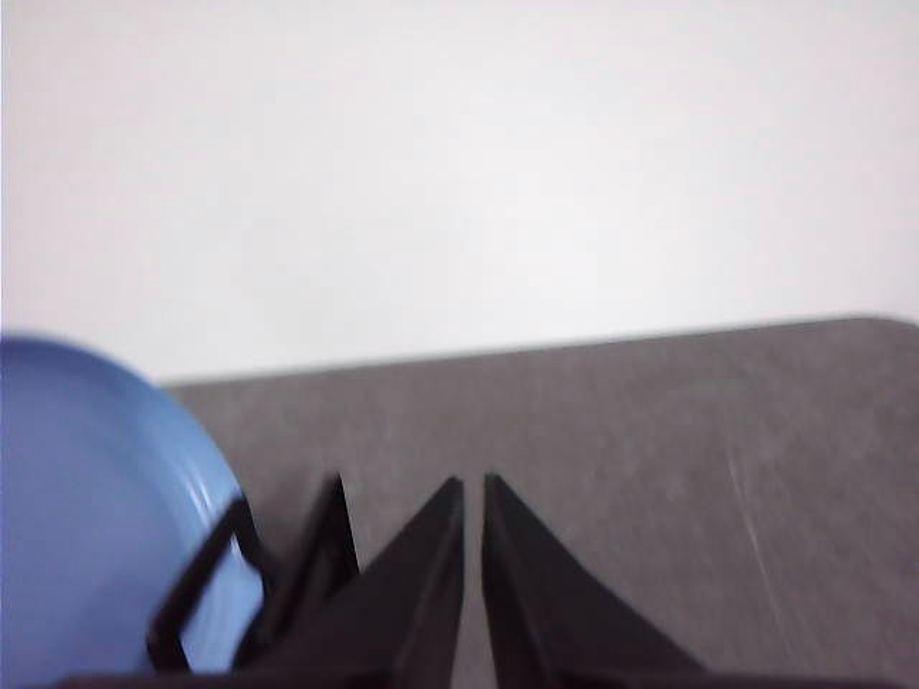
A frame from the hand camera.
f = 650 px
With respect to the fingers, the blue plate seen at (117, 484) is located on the left.
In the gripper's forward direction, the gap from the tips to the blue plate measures 8 inches.
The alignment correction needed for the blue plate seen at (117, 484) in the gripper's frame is 7 inches to the left and 5 inches down.
